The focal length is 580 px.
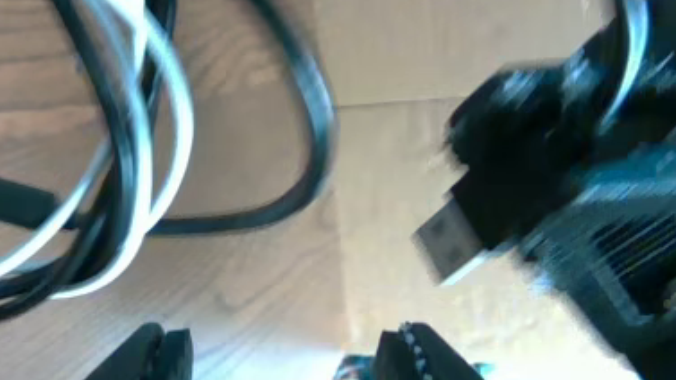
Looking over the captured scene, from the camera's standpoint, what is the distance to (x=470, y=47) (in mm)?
808

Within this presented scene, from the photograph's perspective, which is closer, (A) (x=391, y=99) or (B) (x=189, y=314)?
(B) (x=189, y=314)

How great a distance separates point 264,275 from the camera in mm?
656

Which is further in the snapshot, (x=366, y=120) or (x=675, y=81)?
(x=366, y=120)

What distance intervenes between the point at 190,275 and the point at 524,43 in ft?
1.779

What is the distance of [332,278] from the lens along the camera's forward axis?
2.991 feet

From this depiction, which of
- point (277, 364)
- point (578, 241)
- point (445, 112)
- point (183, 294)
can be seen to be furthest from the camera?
point (445, 112)

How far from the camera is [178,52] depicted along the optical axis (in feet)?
1.593

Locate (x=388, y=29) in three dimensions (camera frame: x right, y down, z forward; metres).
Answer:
(0.071, -0.231, 0.834)

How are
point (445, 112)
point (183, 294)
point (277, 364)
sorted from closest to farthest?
point (183, 294), point (277, 364), point (445, 112)

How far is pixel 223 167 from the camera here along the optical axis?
0.566m

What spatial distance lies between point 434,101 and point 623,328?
727 mm

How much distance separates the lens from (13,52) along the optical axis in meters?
0.313

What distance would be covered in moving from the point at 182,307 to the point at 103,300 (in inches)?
4.14

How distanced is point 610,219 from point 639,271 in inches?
1.19

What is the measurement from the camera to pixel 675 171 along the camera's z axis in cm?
10.6

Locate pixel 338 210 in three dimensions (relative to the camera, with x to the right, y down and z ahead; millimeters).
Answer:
(-2, 32, 942)

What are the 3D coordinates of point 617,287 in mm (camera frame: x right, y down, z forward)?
(60, 21, 133)

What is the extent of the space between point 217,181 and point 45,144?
0.736 feet

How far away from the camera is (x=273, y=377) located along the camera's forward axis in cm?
67.9

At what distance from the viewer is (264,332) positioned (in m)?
0.653

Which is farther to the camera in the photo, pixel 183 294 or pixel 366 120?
pixel 366 120

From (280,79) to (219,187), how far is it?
21.5cm
